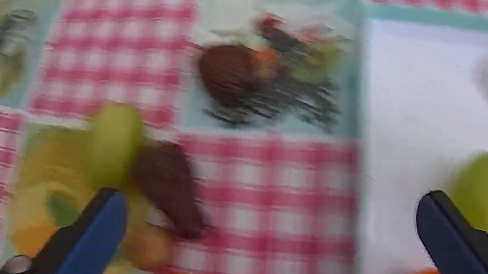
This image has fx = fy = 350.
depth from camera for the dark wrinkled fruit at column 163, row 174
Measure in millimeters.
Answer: 163
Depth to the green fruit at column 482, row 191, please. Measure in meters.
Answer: 0.144
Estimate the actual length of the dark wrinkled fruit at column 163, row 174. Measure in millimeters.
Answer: 48
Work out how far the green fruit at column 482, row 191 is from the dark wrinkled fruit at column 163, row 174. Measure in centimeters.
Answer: 15.9
